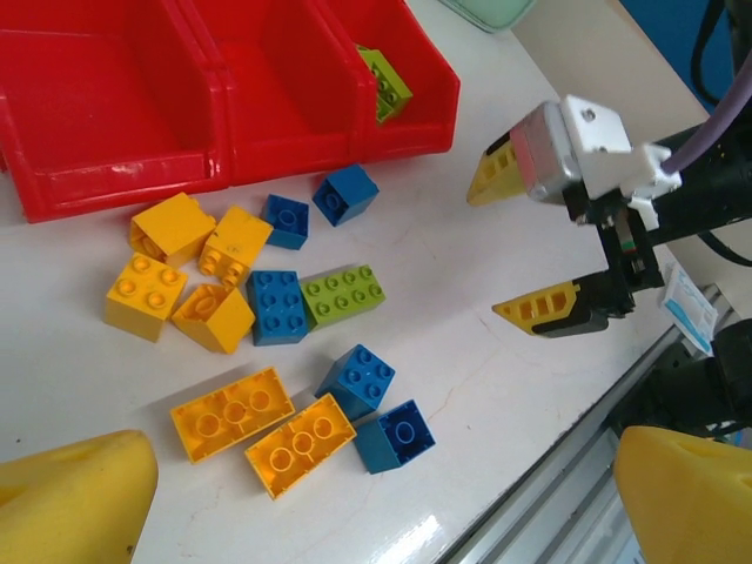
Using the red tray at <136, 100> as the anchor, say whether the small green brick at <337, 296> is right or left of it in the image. right
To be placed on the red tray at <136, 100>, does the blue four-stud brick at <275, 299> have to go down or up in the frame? up
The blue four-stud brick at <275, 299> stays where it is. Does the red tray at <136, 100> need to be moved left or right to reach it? right
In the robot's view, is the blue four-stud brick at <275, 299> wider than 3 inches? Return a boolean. false
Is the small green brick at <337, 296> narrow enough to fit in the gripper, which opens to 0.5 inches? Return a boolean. false
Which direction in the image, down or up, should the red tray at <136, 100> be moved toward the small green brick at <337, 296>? down
